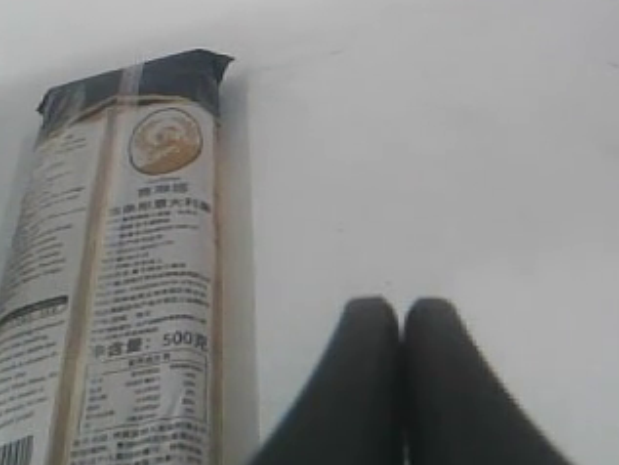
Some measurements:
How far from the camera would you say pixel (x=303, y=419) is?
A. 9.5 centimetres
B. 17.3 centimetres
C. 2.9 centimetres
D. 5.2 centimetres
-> A
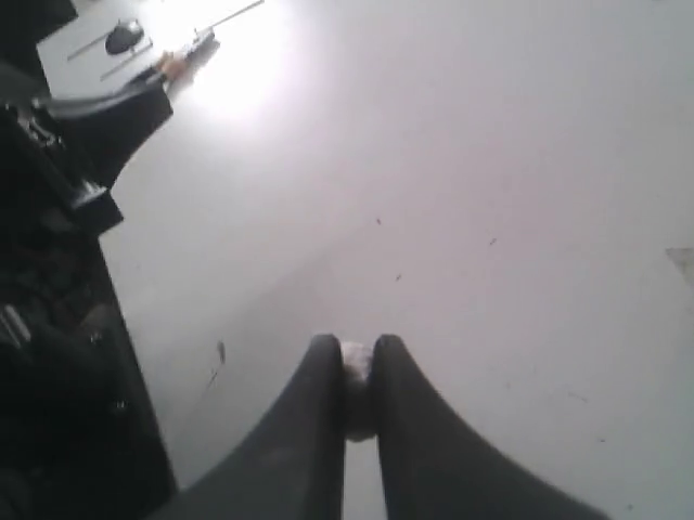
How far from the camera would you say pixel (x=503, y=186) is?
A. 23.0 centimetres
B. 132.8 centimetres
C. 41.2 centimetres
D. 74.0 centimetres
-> C
